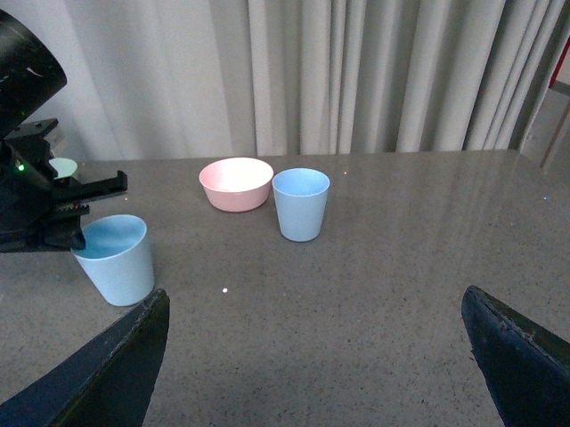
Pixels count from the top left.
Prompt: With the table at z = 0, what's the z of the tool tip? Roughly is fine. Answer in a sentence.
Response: The fingertips are 23 cm off the table.

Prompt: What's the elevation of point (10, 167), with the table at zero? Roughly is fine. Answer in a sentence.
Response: Measured up from the table, point (10, 167) is at 19 cm.

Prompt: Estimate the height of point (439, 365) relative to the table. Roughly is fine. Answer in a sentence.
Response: Point (439, 365) is 0 cm above the table.

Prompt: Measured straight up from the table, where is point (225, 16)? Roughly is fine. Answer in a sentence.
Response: Point (225, 16) is 27 cm above the table.

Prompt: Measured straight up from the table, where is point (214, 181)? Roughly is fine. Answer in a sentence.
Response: Point (214, 181) is 2 cm above the table.

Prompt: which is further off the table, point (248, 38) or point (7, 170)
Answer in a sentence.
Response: The one that's higher is point (248, 38).

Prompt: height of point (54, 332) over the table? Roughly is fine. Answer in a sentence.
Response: Relative to the table, the height of point (54, 332) is 0 cm.

